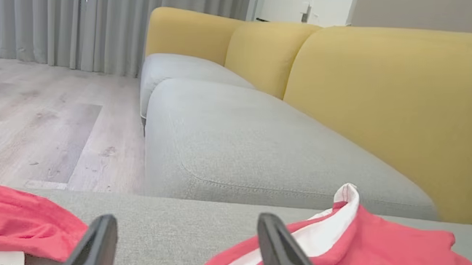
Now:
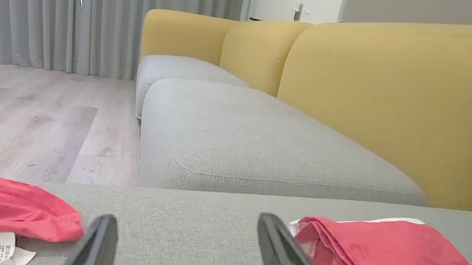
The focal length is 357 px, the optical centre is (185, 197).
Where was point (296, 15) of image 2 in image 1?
[303, 17]
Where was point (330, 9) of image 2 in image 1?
[339, 12]
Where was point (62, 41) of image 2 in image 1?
[66, 36]
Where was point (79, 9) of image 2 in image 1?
[84, 5]
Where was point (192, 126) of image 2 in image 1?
[200, 130]
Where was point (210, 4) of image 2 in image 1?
[216, 2]
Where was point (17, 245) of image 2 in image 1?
out of view
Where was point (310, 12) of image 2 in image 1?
[318, 15]
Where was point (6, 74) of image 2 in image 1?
[10, 69]
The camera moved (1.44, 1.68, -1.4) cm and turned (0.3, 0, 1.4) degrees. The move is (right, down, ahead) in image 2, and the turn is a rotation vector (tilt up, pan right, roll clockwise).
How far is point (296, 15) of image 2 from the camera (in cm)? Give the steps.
Match in image 1: (303, 17)
Lens distortion: small
Corrected for the turn = (303, 17) rotated by (-0.3, 0, -1.4) degrees = (298, 17)
Parallax in x = 298 - 296 = 2 px, too small to triangulate
Depth: about 218.4 cm
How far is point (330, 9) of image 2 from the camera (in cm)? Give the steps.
Match in image 1: (339, 12)
Lens distortion: small
Corrected for the turn = (339, 12) rotated by (-0.3, 0, -1.4) degrees = (334, 11)
Parallax in x = 334 - 330 = 4 px, too small to triangulate
Depth: about 180.5 cm
